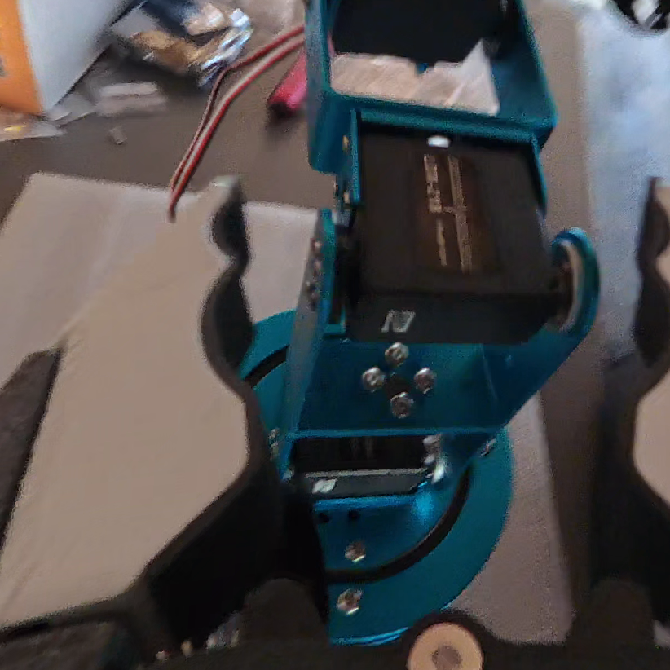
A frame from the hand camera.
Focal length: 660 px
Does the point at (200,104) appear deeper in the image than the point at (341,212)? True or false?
true
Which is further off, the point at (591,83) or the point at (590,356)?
Depth comparison of the point at (591,83) and the point at (590,356): the farther is the point at (591,83).
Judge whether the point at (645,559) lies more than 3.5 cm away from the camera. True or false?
true
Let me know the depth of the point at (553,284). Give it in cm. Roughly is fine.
Looking through the camera, the point at (553,284) is about 13 cm away.
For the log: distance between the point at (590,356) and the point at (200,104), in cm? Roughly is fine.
From the point at (590,356) to the point at (200,104) it is 30 cm.
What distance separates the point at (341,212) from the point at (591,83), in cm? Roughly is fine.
Taking depth into account, the point at (341,212) and the point at (591,83) are 280 cm apart.
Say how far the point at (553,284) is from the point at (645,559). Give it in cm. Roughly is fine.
As the crow flies, the point at (553,284) to the point at (645,559) is 7 cm.
